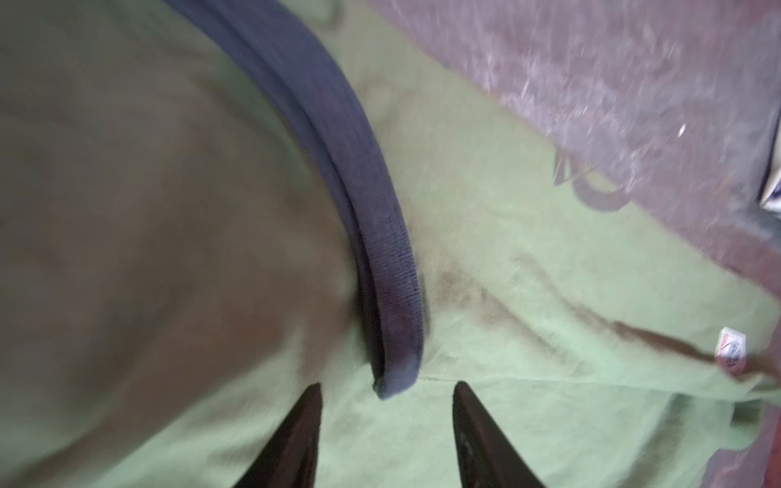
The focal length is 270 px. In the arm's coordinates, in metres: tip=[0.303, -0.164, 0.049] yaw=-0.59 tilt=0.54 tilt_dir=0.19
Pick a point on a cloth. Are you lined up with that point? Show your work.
Cloth: at (177, 265)
Going straight down, the gripper lands at: (353, 350)
Error right in the image ≈ -0.066 m
Error up in the image ≈ 0.043 m
Image right, in the arm's axes = (cos(yaw), sin(yaw)) = (cos(-0.59), sin(-0.59)) = (0.831, -0.556)
Image up, in the arm's axes = (-sin(yaw), cos(yaw)) = (0.556, 0.831)
Move = error right × image right + error up × image up = -0.066 × (0.831, -0.556) + 0.043 × (0.556, 0.831) = (-0.031, 0.072) m
New position = tip + move = (0.303, -0.164) + (-0.031, 0.072) = (0.272, -0.092) m
Length of the move = √((-0.031)² + 0.072²) = 0.078 m
Lined up (within 0.02 m)? 0.078 ≥ 0.02, so no
